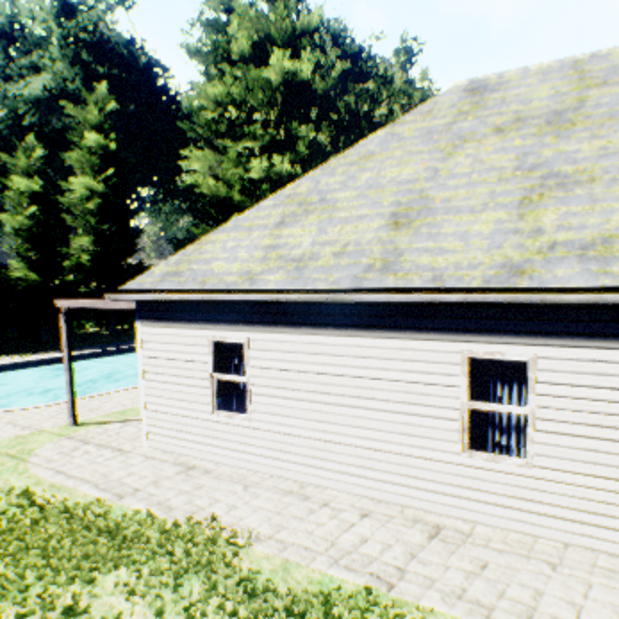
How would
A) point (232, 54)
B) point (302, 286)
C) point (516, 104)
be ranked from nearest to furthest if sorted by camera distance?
point (302, 286) < point (516, 104) < point (232, 54)

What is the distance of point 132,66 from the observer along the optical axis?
49.9 meters

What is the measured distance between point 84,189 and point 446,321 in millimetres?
35521

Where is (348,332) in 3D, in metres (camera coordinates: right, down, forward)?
(0.63, 0.40, 9.29)

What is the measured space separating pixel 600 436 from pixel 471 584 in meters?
2.52

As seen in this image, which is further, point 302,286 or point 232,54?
point 232,54

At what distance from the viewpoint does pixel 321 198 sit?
457 inches

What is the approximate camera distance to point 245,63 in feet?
134

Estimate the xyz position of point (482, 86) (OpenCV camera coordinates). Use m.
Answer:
(3.65, -4.67, 12.65)

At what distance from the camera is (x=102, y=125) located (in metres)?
38.5

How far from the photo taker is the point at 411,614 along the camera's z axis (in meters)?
5.98

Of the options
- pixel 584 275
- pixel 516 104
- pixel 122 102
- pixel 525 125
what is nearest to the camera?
pixel 584 275

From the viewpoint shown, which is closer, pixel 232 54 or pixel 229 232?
pixel 229 232

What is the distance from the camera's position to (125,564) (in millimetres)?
7063

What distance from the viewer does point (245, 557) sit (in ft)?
23.9

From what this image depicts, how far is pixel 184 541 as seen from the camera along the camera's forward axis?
25.3 ft

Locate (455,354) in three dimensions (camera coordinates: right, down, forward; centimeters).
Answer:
(211, 67, 830)

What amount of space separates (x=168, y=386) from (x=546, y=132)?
8542 mm

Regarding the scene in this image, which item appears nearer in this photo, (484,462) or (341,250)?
(484,462)

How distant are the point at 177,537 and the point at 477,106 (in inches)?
392

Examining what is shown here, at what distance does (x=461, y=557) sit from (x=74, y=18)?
47.5m

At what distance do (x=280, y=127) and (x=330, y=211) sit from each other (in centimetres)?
3078

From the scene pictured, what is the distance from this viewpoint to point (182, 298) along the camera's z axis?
35.3 ft
